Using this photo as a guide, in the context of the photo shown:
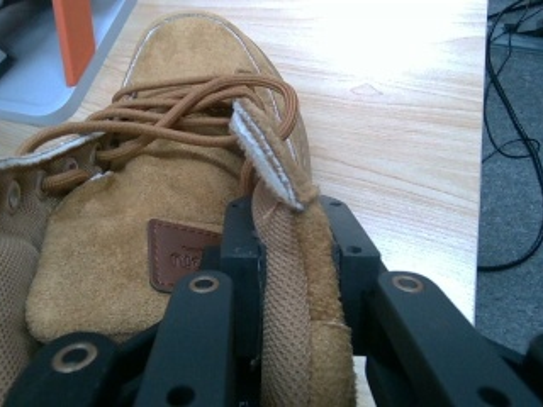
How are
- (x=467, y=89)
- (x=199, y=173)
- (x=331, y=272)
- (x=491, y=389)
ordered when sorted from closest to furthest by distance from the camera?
1. (x=491, y=389)
2. (x=331, y=272)
3. (x=199, y=173)
4. (x=467, y=89)

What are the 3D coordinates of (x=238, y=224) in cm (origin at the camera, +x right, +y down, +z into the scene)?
(-0.8, 0.5, 9.2)

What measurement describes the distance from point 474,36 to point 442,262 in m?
0.181

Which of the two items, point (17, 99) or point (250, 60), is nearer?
point (250, 60)

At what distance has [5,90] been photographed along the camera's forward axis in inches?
10.61

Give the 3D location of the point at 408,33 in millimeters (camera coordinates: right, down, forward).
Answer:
(104, -131, 287)

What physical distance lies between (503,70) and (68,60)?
3.842 ft

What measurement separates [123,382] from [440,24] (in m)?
0.323

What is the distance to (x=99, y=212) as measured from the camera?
4.87 inches

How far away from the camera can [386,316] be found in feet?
0.224

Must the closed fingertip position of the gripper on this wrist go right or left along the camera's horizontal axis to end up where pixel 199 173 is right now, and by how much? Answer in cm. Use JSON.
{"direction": "left", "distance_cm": 3.3}

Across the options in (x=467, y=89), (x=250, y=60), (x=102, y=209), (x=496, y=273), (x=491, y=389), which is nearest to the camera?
(x=491, y=389)

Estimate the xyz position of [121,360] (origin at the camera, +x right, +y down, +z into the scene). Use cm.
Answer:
(-2.5, 2.6, 6.0)

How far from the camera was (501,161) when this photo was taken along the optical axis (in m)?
0.964

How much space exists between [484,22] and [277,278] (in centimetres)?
30.7

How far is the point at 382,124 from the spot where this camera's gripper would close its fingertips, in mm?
170

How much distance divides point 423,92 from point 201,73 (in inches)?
6.35

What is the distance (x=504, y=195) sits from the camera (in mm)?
930

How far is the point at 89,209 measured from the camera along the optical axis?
4.91 inches

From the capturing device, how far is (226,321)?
0.061m

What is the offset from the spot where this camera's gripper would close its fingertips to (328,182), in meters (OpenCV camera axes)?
(0.033, -0.020, 0.126)

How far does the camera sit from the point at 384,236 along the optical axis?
22.2 centimetres

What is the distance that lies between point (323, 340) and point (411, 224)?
0.171 metres

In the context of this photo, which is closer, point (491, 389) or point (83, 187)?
point (491, 389)

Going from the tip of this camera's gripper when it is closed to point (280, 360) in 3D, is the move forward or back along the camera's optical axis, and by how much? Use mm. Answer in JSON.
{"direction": "back", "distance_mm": 43}

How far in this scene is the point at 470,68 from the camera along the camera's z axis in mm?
271

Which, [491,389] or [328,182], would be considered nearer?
[491,389]
